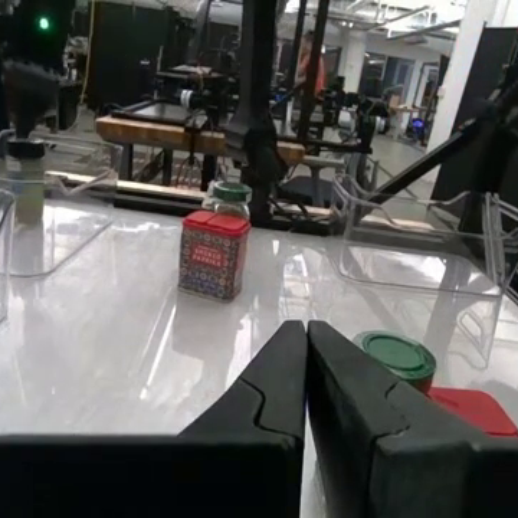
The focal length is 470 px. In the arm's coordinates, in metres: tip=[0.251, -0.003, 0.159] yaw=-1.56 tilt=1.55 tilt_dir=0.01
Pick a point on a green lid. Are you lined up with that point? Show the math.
Green lid: at (396, 354)
Going straight down, the gripper lands: below the image
Gap right in the image ≈ 0.065 m
Gap up in the image ≈ 0.110 m
Image right, in the arm's axes = (cos(yaw), sin(yaw)) = (cos(-1.56), sin(-1.56)) = (0.011, -1.000)
Image up, in the arm's axes = (-sin(yaw), cos(yaw)) = (1.000, 0.011)
Move = gap right × image right + gap up × image up = 0.065 × (0.011, -1.000) + 0.110 × (1.000, 0.011) = (0.111, -0.064) m
Target = tip + move = (0.251, -0.003) + (0.111, -0.064) = (0.362, -0.067) m
Length of the move = √(0.111² + (-0.064)²) = 0.128 m
Lined up (within 0.02 m)? 0.128 ≥ 0.02, so no
